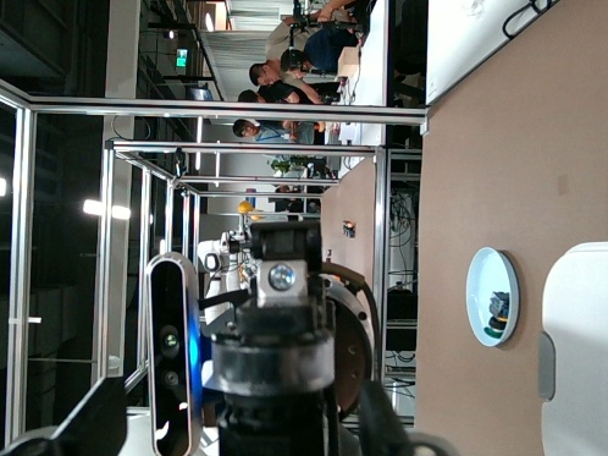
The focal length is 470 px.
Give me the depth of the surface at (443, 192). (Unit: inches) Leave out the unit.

47.6

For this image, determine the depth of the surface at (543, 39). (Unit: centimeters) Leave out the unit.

77.6

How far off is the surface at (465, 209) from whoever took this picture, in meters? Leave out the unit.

1.072

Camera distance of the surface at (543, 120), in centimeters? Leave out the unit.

77.1

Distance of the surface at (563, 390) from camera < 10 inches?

no

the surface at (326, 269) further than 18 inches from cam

no

